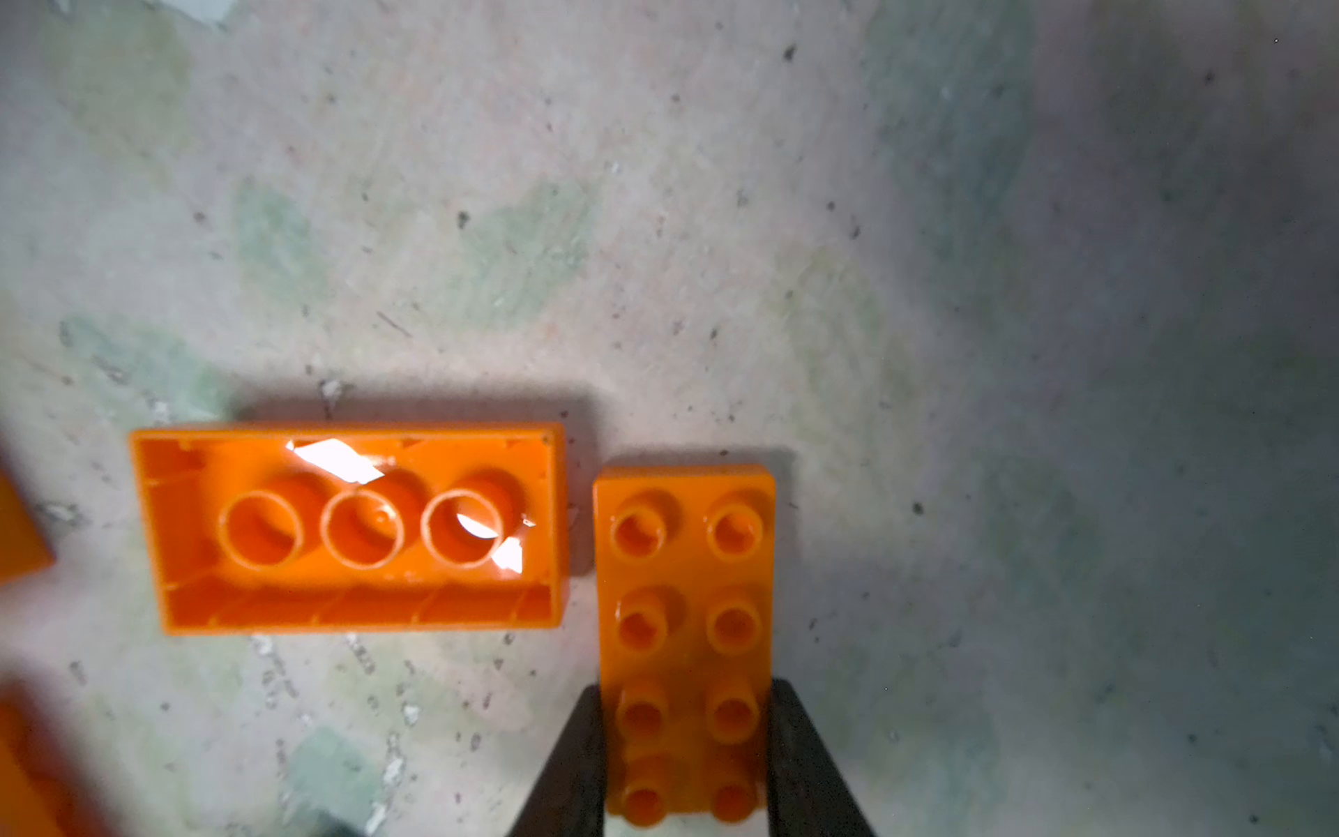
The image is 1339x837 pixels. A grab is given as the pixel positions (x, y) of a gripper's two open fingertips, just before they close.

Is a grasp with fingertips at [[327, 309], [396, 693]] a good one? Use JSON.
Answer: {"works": true}

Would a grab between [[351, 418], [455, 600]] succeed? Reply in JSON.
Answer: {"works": false, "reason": "too_narrow"}

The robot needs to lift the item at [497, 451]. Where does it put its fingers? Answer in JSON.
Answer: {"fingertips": [[373, 352], [401, 658]]}

